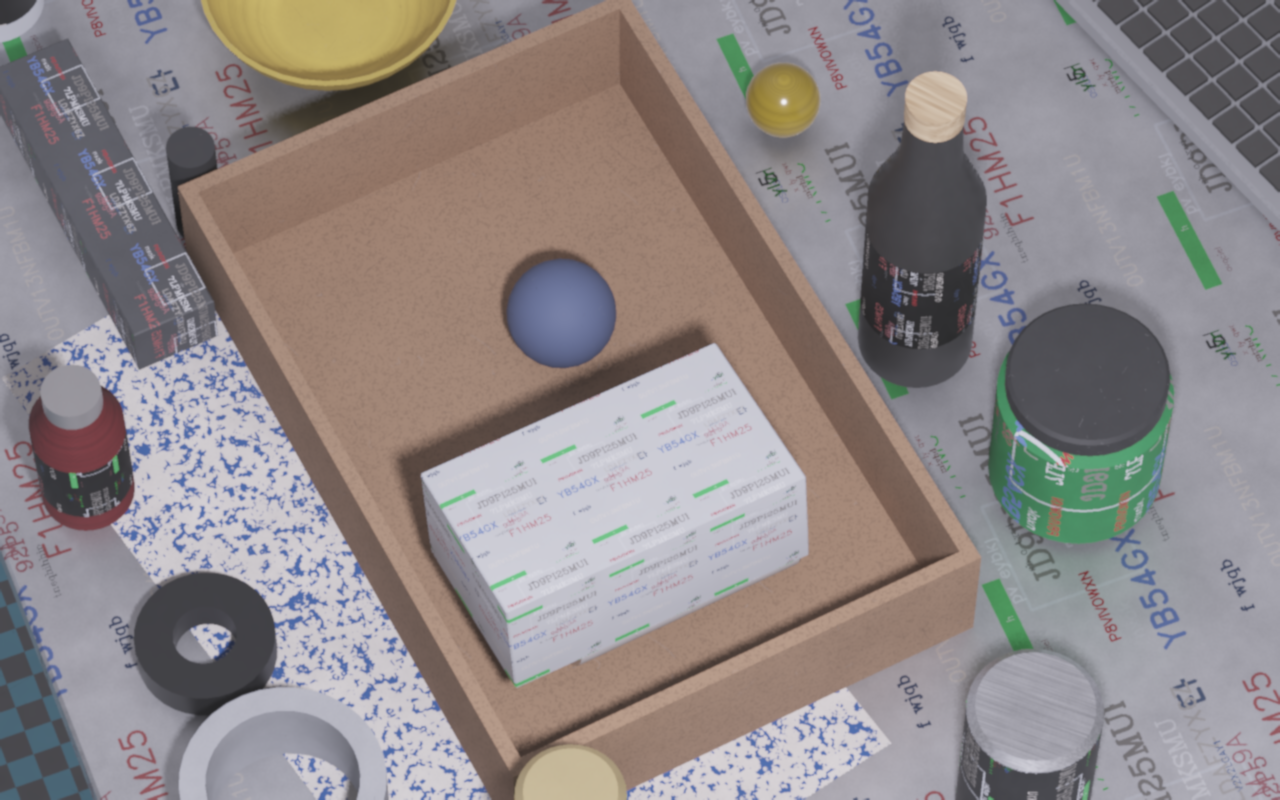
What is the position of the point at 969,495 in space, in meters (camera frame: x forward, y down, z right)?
(2.838, 0.049, 0.169)

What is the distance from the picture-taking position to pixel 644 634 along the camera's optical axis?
2774 mm

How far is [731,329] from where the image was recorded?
2883 millimetres

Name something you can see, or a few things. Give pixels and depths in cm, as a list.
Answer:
- ball (561,313): 282.7 cm

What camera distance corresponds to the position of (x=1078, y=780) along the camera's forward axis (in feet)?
8.71

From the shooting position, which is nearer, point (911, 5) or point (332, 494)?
point (332, 494)

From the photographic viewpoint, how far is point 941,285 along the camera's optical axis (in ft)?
9.13

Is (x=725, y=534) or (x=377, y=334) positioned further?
(x=377, y=334)

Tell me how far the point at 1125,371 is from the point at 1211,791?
0.21 metres

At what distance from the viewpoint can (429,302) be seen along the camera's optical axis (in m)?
2.89

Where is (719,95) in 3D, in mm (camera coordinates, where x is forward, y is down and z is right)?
(2960, -163, 43)

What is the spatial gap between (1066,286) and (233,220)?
43.8 cm

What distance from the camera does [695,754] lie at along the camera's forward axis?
275.9 cm

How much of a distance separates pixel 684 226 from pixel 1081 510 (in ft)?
0.91

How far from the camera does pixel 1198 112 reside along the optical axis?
2938 millimetres

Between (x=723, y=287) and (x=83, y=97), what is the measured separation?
353mm

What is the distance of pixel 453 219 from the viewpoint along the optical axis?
9.569 ft
